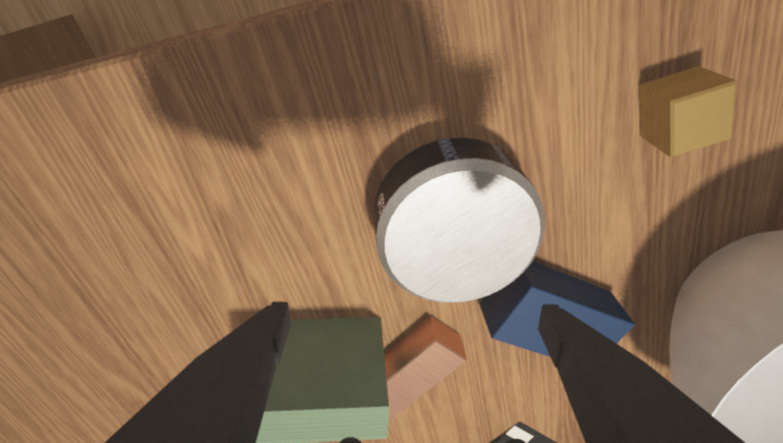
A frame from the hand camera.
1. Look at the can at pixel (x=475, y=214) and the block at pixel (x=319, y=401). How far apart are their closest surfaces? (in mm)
45
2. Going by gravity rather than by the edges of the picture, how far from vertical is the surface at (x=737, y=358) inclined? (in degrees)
5
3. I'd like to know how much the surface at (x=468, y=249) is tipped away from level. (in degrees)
0
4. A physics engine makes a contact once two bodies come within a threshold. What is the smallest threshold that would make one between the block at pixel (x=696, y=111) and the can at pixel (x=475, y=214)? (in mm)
63
